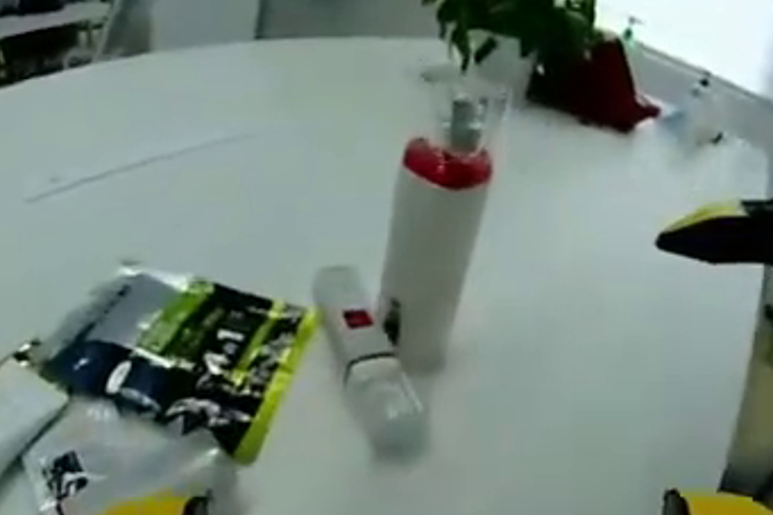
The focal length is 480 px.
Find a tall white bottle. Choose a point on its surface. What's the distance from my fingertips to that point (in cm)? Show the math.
Where the fingertips would meet: pixel (426, 464), depth ~ 12.4 cm
Tall white bottle: pixel (443, 178), depth ~ 22.0 cm
Ahead = object depth - fingertip depth = 22.0 - 12.4 = 9.6 cm
Right of the fingertips ~ 0.6 cm
Down from the fingertips ~ -9.7 cm
Total distance = sqrt(ahead**2 + right**2 + down**2) = sqrt(9.6**2 + 0.6**2 + (-9.7)**2) = 13.7 cm
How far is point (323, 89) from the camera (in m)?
0.748
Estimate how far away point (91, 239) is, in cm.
31.9
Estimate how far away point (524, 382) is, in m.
0.298
